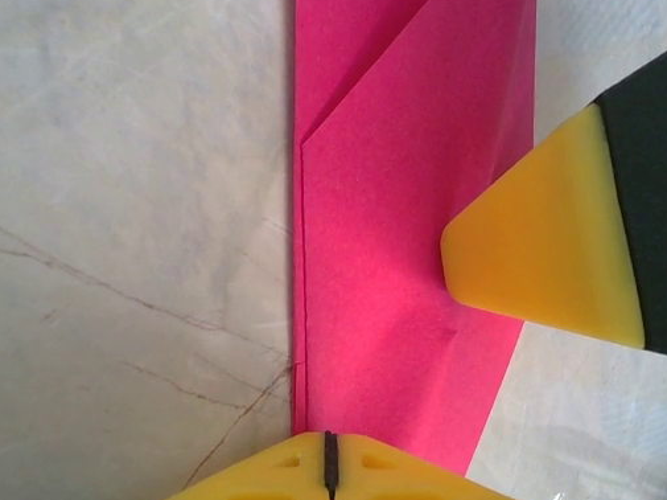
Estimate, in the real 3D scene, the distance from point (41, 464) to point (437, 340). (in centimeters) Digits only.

8.1

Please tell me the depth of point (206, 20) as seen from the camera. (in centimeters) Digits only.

7.7

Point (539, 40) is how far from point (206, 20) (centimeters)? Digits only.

11.4

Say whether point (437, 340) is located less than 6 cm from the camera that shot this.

No

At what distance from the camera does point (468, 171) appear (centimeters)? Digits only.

12.4

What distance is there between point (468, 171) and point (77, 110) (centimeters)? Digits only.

8.7

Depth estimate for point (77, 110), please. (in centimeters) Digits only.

6.5

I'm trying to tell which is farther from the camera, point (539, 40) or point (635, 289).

point (539, 40)

